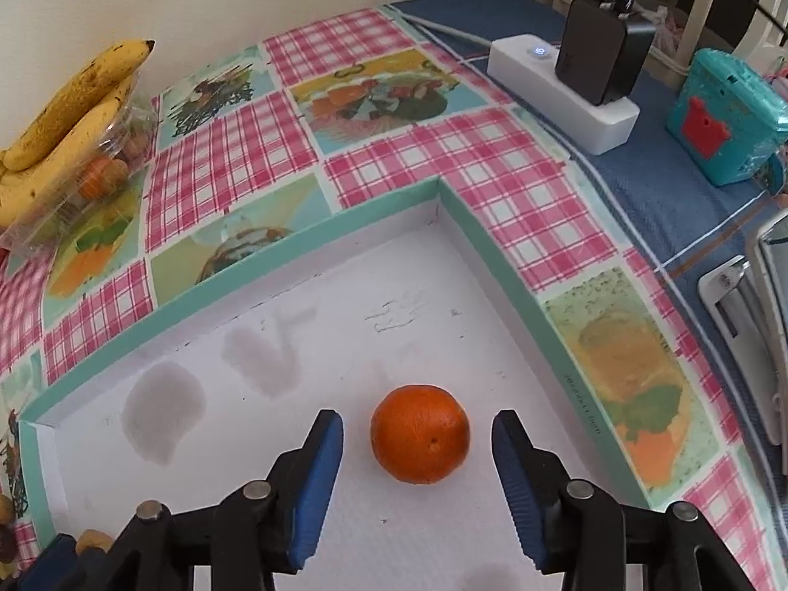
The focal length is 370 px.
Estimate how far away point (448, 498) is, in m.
0.14
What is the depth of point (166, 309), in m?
0.14
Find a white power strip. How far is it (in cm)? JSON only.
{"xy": [522, 61], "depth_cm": 20.0}
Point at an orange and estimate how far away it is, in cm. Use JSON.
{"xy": [421, 428], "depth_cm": 11.8}
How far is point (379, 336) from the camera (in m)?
0.16
